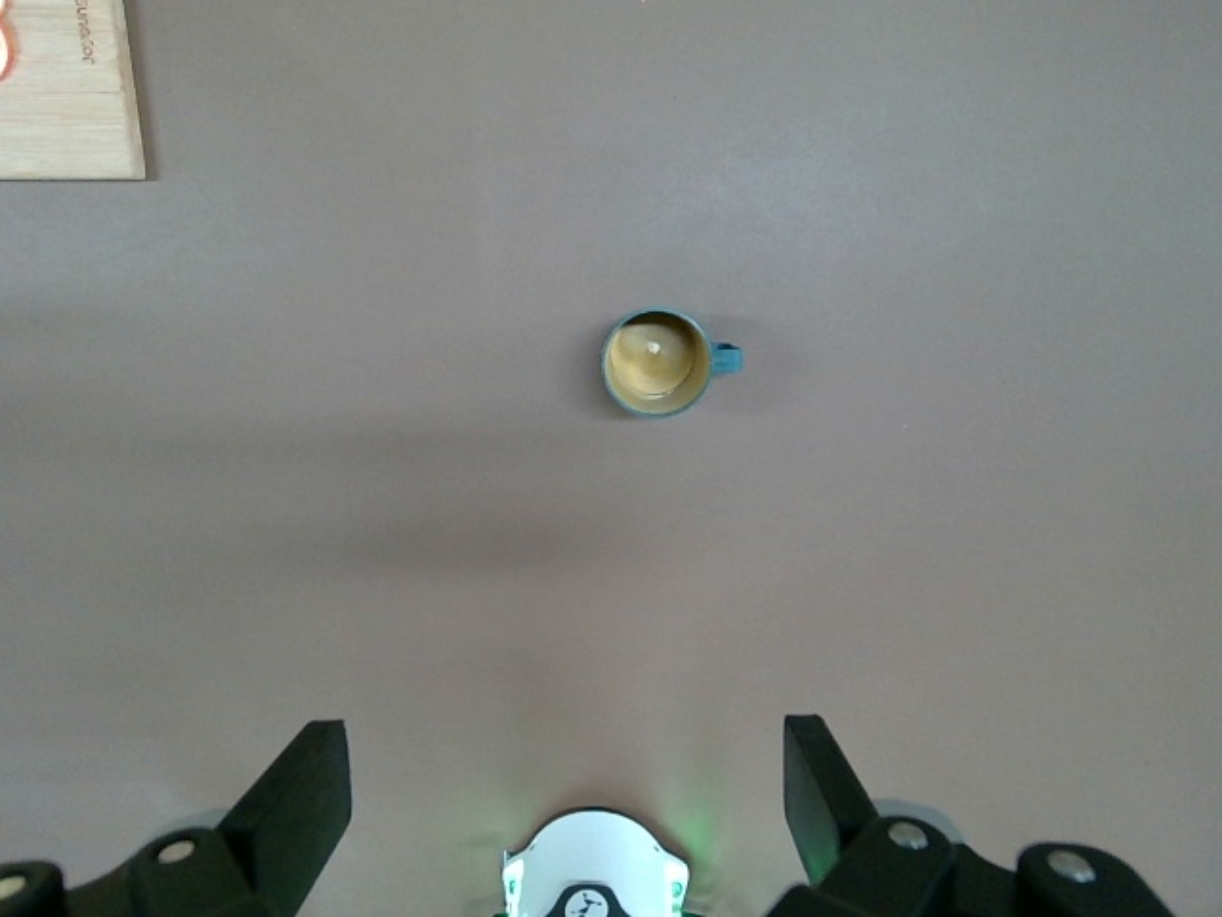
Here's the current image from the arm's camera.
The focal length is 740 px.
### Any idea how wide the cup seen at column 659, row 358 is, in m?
0.094 meters

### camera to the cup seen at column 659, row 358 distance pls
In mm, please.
642 millimeters

